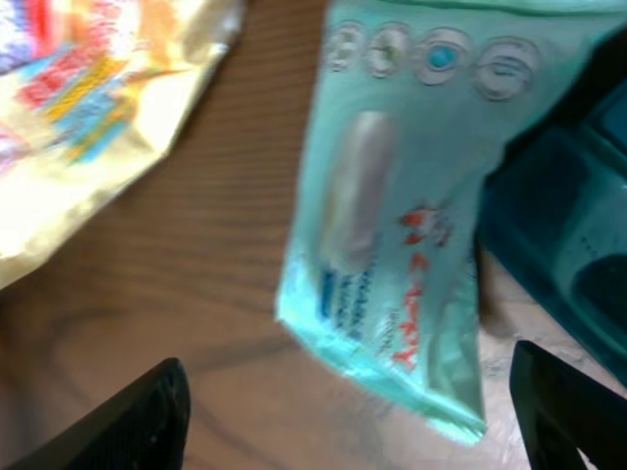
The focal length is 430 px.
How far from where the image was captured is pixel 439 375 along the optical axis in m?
0.107

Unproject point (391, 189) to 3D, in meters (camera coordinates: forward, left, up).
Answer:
(0.102, -0.019, 0.011)

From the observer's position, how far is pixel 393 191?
102 millimetres

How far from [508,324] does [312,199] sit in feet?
0.242

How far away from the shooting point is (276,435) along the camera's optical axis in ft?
0.603

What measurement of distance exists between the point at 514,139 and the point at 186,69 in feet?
0.366

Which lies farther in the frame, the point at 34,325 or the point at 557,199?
the point at 34,325

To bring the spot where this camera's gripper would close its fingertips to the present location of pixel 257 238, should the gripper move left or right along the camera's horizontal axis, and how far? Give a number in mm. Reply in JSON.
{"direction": "left", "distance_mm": 27}

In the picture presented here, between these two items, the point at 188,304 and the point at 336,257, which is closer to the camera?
the point at 336,257

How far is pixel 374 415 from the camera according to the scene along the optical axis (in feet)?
0.522

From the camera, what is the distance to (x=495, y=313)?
0.133 m

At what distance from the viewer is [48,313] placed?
0.835 ft

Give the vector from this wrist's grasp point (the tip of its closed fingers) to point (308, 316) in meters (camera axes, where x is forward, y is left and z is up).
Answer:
(0.032, 0.006, 0.010)

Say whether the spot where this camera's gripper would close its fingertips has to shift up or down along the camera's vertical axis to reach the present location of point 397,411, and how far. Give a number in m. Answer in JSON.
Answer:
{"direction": "down", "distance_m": 0.031}

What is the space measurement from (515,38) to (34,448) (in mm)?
350

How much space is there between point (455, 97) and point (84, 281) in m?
0.216

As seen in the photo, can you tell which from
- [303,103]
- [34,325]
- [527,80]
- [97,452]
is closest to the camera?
[97,452]

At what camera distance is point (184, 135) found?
0.184m

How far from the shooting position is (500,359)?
0.134m

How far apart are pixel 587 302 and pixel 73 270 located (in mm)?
241

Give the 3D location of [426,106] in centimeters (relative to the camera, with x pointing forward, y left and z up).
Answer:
(9.6, -2.6, 3.0)

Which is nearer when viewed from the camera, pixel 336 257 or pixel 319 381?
pixel 336 257

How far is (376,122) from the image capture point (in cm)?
10.4

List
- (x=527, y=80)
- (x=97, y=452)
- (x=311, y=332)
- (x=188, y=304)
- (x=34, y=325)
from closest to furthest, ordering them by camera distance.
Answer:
1. (x=97, y=452)
2. (x=527, y=80)
3. (x=311, y=332)
4. (x=188, y=304)
5. (x=34, y=325)

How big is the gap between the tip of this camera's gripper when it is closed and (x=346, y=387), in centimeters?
7.3

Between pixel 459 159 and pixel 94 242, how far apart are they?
19.7cm

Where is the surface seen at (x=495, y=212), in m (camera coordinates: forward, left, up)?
(0.097, -0.043, 0.005)
